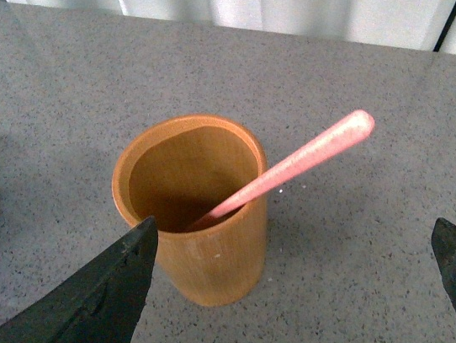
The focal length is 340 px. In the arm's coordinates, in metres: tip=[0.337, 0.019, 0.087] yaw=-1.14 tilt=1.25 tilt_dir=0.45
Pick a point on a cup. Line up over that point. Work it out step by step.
Cup: at (189, 161)
Going straight down, the gripper lands: below the picture
Offset right in the picture: about -0.059 m
Offset up in the picture: about 0.091 m
Picture right, in the arm's axes = (cos(yaw), sin(yaw)) = (cos(-1.14), sin(-1.14)) = (0.418, -0.909)
Picture up, in the arm's axes = (-sin(yaw), cos(yaw)) = (0.909, 0.418)
Move = offset right * picture right + offset up * picture up = -0.059 * (0.418, -0.909) + 0.091 * (0.909, 0.418) = (0.058, 0.092) m
Target = tip + move = (0.337, 0.019) + (0.058, 0.092) = (0.395, 0.111) m
Distance to move = sqrt(0.058^2 + 0.092^2) = 0.109 m
Lined up already (within 0.02 m)? 0.109 >= 0.02, so no
